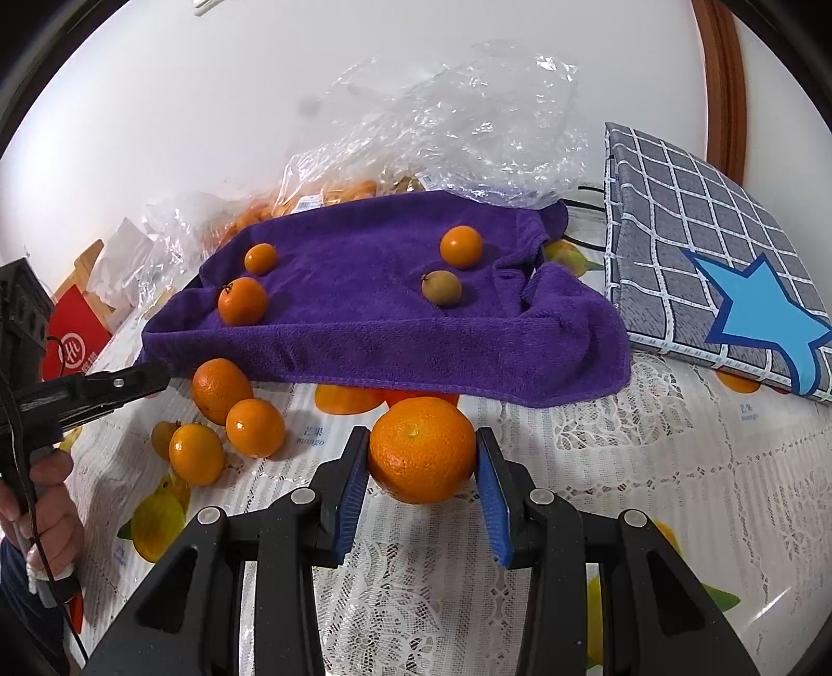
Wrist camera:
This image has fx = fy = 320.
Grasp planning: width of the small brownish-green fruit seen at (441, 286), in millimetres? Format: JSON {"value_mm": 25}
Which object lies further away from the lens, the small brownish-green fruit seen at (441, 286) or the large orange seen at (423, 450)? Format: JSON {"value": "small brownish-green fruit"}
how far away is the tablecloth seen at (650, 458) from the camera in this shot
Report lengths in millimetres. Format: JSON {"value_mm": 113}
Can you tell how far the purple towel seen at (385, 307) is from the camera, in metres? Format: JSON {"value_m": 0.215}
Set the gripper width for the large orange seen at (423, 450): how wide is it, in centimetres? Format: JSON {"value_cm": 3.6}
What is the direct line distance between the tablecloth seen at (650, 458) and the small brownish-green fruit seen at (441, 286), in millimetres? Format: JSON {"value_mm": 150}
